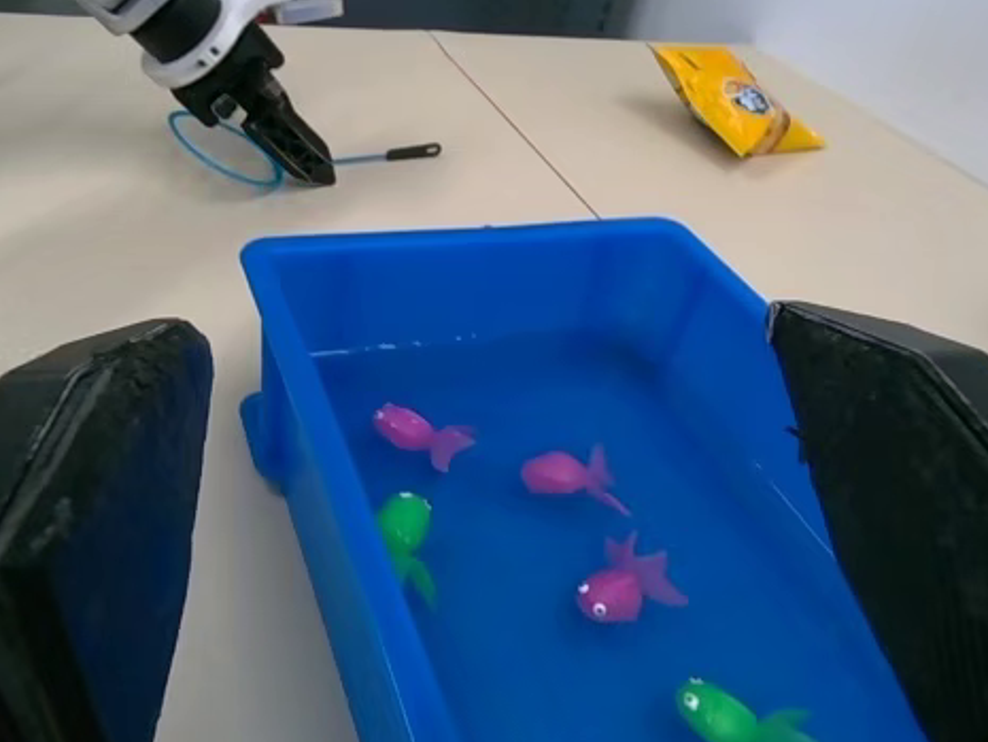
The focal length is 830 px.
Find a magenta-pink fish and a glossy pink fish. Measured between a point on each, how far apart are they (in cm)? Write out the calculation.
Magenta-pink fish: at (612, 598), depth ≈ 27.4 cm
Glossy pink fish: at (400, 428), depth ≈ 31.6 cm
Offset in the image plane ≈ 8.9 cm
Depth offset = 31.6 − 27.4 = 4.2 cm
Straight-line distance = √(offset in the image plane² + depth offset²) = √(8.9² + 4.2²) = 9.8 cm
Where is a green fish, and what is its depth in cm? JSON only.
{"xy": [708, 706], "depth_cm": 24.3}
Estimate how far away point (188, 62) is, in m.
0.439
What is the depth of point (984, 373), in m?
0.069
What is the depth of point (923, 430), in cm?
7.0
